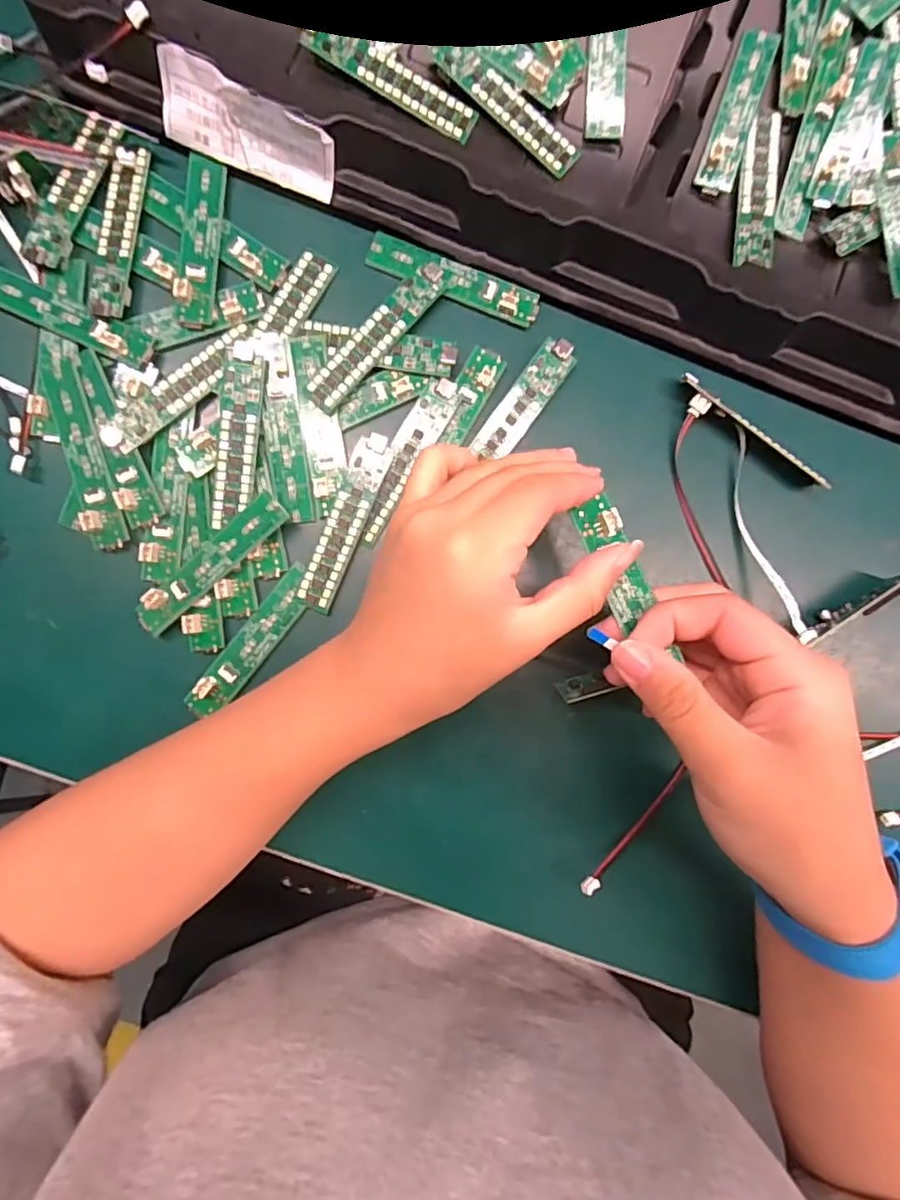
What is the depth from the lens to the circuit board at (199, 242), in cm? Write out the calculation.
Edges: (206, 157), (190, 329)
True span across the line of sight ≈ 7.8 cm
Span in pixels = √((206 − 190)² + (329 − 157)²) = 173 px
Focal length ≈ 580 px
Depth = focal length × true span ÷ span in pixels = 580 × 7.8 ÷ 173 = 26.2 cm
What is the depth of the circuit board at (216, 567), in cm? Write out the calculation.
Edges: (140, 625), (279, 504)
True span across the line of sight ≈ 8.4 cm
Span in pixels = √((279 − 140)² + (625 − 504)²) = 184 px
Depth = focal length × true span ÷ span in pixels = 580 × 8.4 ÷ 184 = 26.5 cm
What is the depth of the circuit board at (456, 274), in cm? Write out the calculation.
Edges: (369, 249), (537, 313)
True span across the line of sight ≈ 8.5 cm
Span in pixels = √((537 − 369)² + (313 − 249)²) = 180 px
Depth = focal length × true span ÷ span in pixels = 580 × 8.5 ÷ 180 = 27.4 cm
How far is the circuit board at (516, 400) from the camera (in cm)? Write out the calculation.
Edges: (569, 342), (482, 458)
True span across the line of sight ≈ 6.8 cm
Span in pixels = √((569 − 482)² + (458 − 342)²) = 145 px
Depth = focal length × true span ÷ span in pixels = 580 × 6.8 ÷ 145 = 27.2 cm
